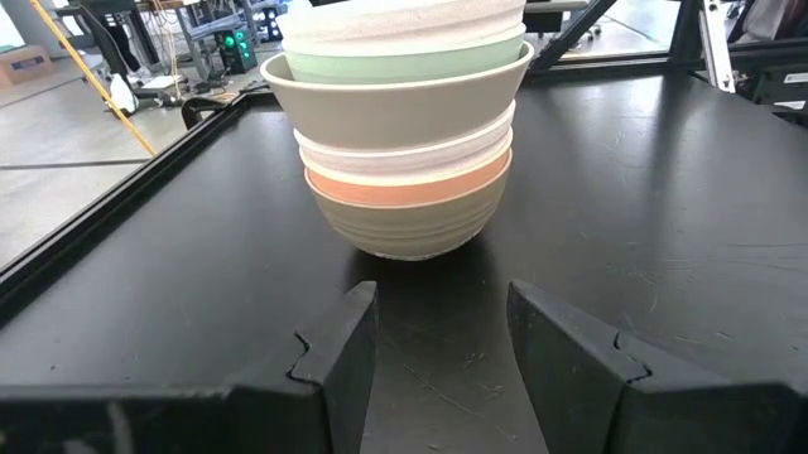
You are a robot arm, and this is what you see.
Query: How far away from the fingertips is the beige bowl at (413, 114)?
Result: 12.8 centimeters
Query: How far away from the fingertips is the white bowl at (371, 24)?
Result: 15.0 centimeters
